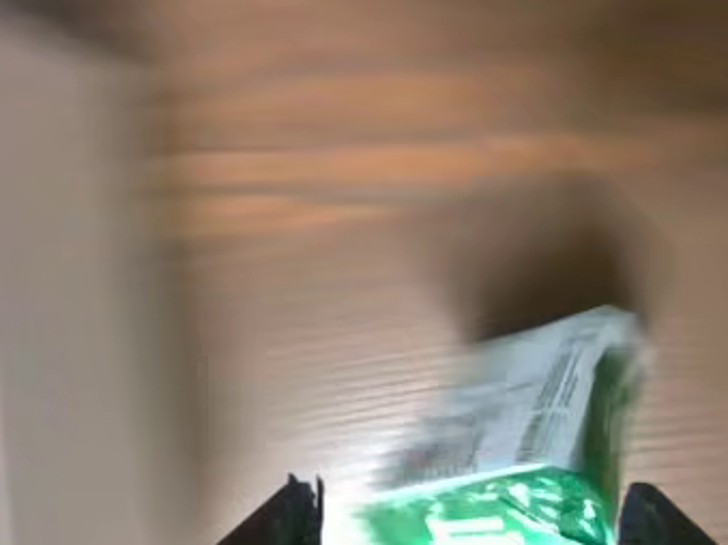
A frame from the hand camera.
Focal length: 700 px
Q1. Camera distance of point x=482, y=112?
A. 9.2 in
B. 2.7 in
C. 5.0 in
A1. A

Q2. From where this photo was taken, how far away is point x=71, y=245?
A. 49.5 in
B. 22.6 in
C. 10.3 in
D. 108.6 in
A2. C

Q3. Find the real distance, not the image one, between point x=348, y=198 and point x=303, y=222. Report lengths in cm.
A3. 1.8 cm

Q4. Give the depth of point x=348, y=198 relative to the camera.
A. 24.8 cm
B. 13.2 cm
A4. A

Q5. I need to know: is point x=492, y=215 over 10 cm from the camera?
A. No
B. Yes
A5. B

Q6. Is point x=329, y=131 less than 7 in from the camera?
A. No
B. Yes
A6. A

